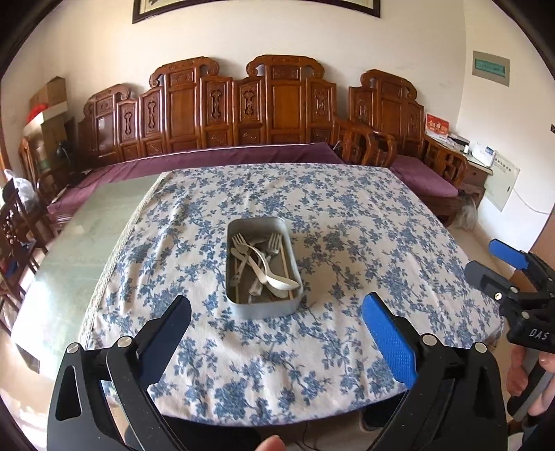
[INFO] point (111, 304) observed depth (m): 0.327
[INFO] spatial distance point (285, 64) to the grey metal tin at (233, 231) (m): 1.295
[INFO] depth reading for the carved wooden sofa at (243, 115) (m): 1.242
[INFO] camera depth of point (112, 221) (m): 0.534
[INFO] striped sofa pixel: no striped sofa visible
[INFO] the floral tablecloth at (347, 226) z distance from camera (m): 0.534
